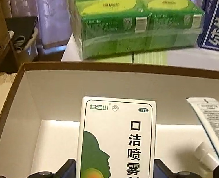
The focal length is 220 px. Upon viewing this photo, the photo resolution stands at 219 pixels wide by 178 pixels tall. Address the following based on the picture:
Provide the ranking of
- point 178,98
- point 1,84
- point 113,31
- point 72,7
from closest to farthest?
point 178,98 < point 113,31 < point 72,7 < point 1,84

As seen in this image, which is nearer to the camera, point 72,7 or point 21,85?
point 21,85

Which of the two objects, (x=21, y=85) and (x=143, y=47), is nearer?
(x=21, y=85)

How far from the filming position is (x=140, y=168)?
0.138 metres

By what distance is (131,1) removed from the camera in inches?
16.39

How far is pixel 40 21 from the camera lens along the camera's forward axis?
59.50 inches

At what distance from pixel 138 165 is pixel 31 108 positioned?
18.9 centimetres

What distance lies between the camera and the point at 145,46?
1.432 feet

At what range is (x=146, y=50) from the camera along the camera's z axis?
0.446 metres

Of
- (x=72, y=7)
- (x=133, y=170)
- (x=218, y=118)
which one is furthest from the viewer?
(x=72, y=7)

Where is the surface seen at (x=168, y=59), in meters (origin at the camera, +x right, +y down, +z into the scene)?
(0.126, -0.066, 0.447)

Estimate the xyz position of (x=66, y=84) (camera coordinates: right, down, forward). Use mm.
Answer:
(-54, -6, 268)

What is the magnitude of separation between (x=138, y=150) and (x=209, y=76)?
16.6cm

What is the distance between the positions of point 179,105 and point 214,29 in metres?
0.258

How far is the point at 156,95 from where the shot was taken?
28.1cm

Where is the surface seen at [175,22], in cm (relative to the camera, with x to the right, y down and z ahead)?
(13.1, -13.6, 41.0)

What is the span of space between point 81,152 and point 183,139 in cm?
21.8

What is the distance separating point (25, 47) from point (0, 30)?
0.324 m

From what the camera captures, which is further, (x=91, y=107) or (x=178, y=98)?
(x=178, y=98)

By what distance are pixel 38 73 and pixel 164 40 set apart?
0.285 metres

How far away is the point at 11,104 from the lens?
0.698 ft

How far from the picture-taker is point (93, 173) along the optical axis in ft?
0.450

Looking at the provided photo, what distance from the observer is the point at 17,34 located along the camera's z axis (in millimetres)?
1263
